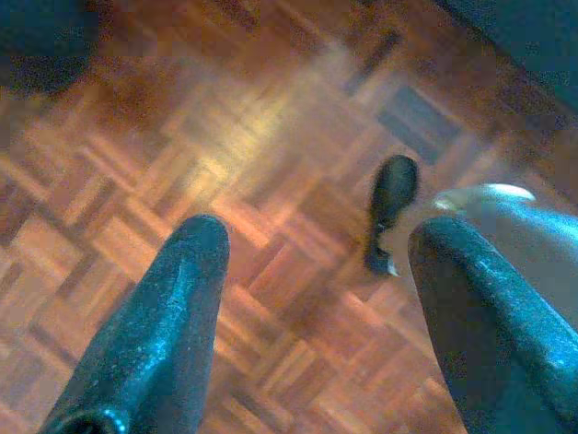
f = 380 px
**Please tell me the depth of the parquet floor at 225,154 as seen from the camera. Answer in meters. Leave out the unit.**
0.629

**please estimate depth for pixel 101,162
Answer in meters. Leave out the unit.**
0.646

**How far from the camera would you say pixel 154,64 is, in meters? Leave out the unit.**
0.627

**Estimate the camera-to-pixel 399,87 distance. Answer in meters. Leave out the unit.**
0.599

